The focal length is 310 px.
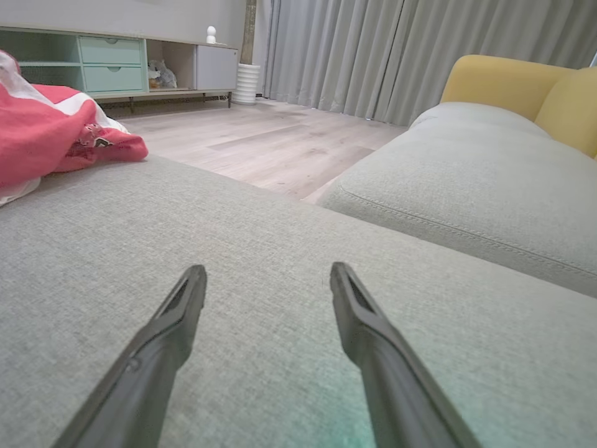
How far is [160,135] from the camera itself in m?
1.79

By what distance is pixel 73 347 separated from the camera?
9.8cm

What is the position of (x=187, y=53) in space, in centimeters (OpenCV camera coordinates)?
(-85.8, -131.3, 237.3)

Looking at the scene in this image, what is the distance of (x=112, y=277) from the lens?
0.13m

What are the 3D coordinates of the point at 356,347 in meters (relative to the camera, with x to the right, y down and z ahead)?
(0.015, 0.032, 0.080)

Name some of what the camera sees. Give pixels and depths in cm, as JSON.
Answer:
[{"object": "yellow backrest", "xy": [549, 81], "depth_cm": 208.4}]

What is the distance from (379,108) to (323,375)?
11.871 ft

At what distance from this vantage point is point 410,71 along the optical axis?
3.18 m

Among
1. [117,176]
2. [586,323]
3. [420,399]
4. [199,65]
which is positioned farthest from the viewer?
[199,65]

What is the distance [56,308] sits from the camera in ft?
0.37

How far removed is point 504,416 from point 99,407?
0.13 meters

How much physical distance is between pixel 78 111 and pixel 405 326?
0.929 feet

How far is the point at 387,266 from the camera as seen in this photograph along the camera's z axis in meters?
0.19

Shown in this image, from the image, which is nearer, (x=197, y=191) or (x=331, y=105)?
(x=197, y=191)

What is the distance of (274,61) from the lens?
3684 millimetres

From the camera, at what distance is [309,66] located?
11.645ft

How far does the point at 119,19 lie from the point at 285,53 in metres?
1.94

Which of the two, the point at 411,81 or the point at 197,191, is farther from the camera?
the point at 411,81
